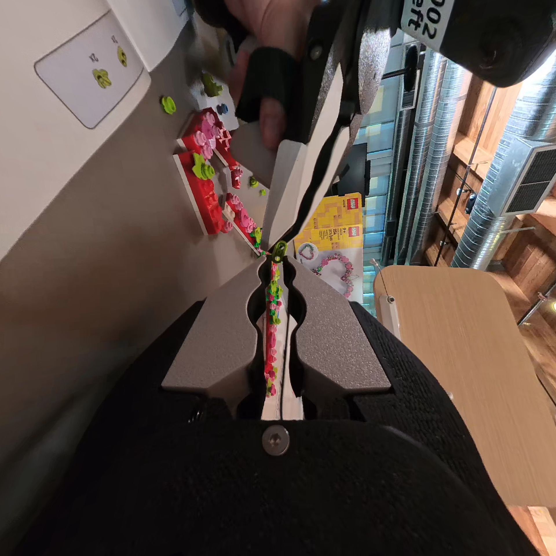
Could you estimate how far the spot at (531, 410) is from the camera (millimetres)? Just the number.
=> 340
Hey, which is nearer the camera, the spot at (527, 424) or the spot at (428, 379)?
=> spot at (428, 379)
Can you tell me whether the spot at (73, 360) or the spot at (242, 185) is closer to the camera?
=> spot at (73, 360)
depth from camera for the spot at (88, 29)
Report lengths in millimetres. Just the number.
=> 75
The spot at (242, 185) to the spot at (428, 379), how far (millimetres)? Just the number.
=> 208
